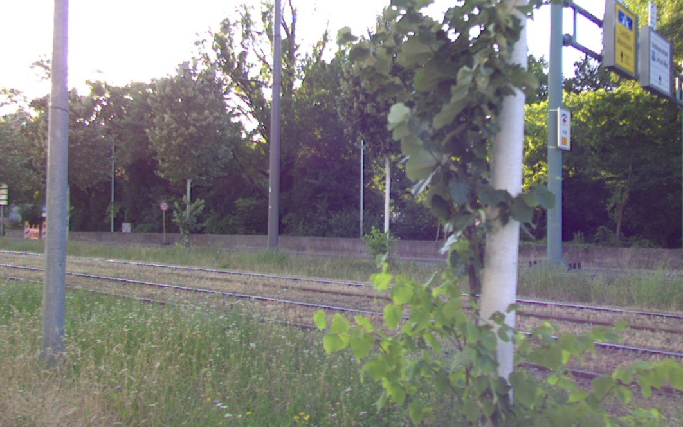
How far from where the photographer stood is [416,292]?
500 inches

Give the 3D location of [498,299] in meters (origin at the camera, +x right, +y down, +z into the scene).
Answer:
(2.79, 1.50, 11.23)

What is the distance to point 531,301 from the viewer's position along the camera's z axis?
1125cm

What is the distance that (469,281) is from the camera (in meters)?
13.5

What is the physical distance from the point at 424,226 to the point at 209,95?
13.9m

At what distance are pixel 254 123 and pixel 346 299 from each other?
3375 centimetres

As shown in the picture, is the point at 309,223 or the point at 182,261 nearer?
the point at 182,261

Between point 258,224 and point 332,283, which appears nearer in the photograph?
point 332,283

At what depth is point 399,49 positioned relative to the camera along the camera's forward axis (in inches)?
117

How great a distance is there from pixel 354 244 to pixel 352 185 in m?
4.29

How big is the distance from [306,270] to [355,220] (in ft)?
60.3

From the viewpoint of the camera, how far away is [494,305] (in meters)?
10.6

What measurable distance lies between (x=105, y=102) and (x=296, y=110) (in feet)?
84.9

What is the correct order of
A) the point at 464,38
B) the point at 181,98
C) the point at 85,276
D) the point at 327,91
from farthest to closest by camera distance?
1. the point at 327,91
2. the point at 181,98
3. the point at 85,276
4. the point at 464,38

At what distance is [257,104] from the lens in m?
37.7

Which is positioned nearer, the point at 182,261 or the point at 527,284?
the point at 527,284

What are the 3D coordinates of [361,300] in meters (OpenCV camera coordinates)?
(0.35, 1.48, 11.24)

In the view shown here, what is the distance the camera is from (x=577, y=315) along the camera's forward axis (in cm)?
944

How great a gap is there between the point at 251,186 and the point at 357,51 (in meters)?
40.5

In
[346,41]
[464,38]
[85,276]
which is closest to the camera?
[464,38]

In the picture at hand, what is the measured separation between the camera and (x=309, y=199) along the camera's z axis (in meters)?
37.4

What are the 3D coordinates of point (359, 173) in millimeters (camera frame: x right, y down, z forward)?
(1072, -2226, 36633)

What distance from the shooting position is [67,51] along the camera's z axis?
5.68 metres
